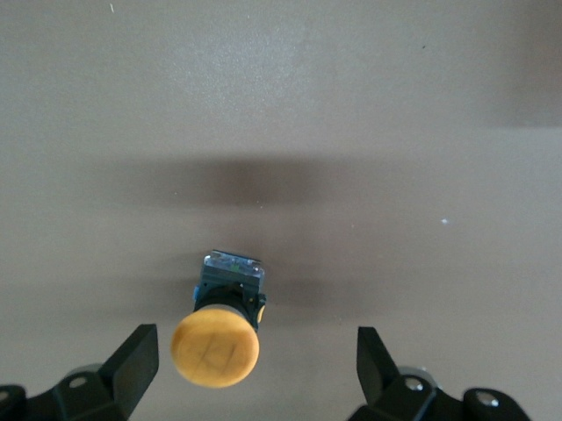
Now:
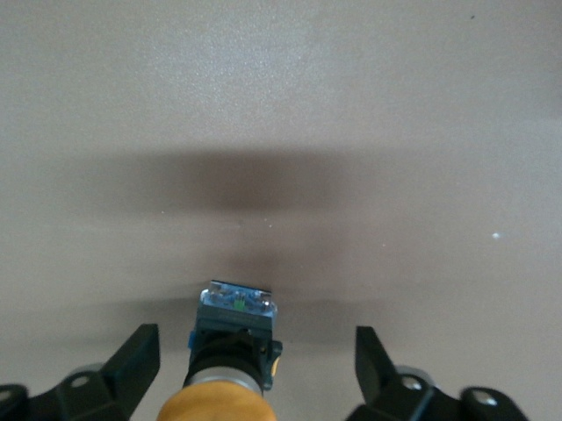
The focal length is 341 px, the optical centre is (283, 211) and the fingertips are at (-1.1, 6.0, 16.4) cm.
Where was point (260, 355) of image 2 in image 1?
[249, 304]
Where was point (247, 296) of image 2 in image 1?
[241, 263]
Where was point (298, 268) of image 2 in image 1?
[282, 243]
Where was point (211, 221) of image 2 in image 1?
[210, 208]
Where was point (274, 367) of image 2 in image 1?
[260, 315]
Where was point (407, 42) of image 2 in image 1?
[372, 64]
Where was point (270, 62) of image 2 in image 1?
[264, 77]
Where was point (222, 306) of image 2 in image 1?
[221, 267]
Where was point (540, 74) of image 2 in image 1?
[479, 93]
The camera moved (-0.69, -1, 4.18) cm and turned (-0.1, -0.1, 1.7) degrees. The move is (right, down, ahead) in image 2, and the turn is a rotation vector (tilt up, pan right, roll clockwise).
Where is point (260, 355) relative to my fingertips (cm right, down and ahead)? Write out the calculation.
Match in image 1: (249, 304)
Lens distortion: small
With the camera's turn undone = (249, 304) rotated by (0.1, 0.1, -1.7) degrees = (252, 304)
Shift in y = 304 - 355 = -51 px
Pixels from centre = 304 - 211 = 93 px
Depth = (focal length · move down - pixels from centre · move ahead) / shift = (341 · (-1) - 93 · 4.18) / (-51) = (-341 - 388.74) / (-51) = -729.74 / (-51) = 14.3 cm
Right of the camera = (x - centre x) · depth / focal length = (260 - 283) · 14.3 / 341 = -1.0 cm
Down from the camera = (y - centre y) · depth / focal length = (355 - 211) · 14.3 / 341 = 6.0 cm
From the fingertips = (right, down, depth) - fingertips = (-1.0, 6.0, 14.3) - (-1.1, 6.0, 16.4) = (0.1, 0.0, -2.1) cm
Between the fingers? yes
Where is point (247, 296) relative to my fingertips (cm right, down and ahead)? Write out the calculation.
Match in image 1: (241, 263)
Lens distortion: small
With the camera's turn undone = (241, 263) rotated by (0.1, 0.1, -1.7) degrees = (243, 264)
Shift in y = 264 - 296 = -32 px
Pixels from centre = 264 - 211 = 53 px
Depth = (focal length · move down - pixels from centre · move ahead) / shift = (341 · (-1) - 53 · 4.18) / (-32) = (-341 - 221.54) / (-32) = -562.54 / (-32) = 17.6 cm
Right of the camera = (x - centre x) · depth / focal length = (247 - 283) · 17.6 / 341 = -1.9 cm
Down from the camera = (y - centre y) · depth / focal length = (296 - 211) · 17.6 / 341 = 4.4 cm
From the fingertips = (right, down, depth) - fingertips = (-1.9, 4.4, 17.6) - (-1.1, 6.0, 16.4) = (-0.8, -1.6, 1.2) cm
Between the fingers? maybe
